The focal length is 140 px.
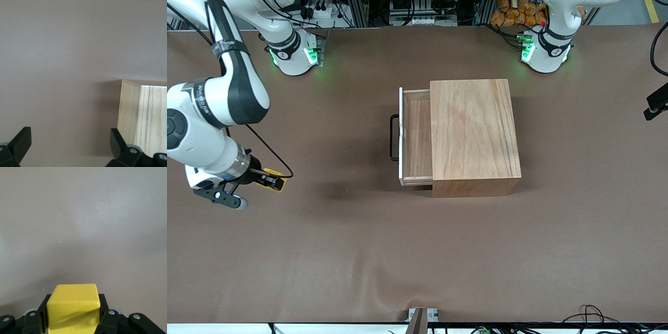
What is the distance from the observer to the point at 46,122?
0.68m

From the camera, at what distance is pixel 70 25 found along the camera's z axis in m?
0.62

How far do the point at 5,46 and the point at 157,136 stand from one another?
0.74m

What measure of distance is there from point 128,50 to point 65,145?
1.858 feet

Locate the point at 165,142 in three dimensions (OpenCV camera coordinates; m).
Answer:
(0.283, 0.206, 0.471)

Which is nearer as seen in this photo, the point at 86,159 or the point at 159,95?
the point at 159,95

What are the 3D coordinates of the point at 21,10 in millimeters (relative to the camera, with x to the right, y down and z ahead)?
(-284, -339, 611)

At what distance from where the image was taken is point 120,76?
654 millimetres

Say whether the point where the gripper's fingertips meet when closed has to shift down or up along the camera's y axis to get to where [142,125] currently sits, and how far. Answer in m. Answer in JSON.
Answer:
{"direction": "down", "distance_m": 0.080}

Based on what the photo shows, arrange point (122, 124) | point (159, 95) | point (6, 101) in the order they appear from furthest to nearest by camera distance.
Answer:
point (6, 101) > point (122, 124) > point (159, 95)

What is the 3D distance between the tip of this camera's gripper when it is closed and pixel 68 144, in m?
0.59

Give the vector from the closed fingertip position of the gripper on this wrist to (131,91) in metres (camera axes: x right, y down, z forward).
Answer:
(0.203, -0.032, 0.368)

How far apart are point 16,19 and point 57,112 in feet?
1.58

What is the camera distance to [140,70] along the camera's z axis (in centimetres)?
65.3

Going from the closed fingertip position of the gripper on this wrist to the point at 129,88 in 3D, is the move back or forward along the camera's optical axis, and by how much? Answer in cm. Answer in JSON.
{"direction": "forward", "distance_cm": 39.7}

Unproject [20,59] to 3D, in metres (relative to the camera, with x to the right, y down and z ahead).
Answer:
(-0.303, -0.118, 0.636)

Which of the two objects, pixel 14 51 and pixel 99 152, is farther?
pixel 99 152

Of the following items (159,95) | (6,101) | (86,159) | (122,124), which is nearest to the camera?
(159,95)

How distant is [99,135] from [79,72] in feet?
1.11

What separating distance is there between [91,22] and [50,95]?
0.40 m

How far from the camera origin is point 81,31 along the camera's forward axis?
627 millimetres

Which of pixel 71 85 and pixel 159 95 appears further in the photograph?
pixel 71 85

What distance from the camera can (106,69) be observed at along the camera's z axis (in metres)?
0.65

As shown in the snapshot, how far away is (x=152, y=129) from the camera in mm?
464

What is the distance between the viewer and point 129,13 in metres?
0.62

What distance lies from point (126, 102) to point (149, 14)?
415mm

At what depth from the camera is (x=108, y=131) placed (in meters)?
0.69
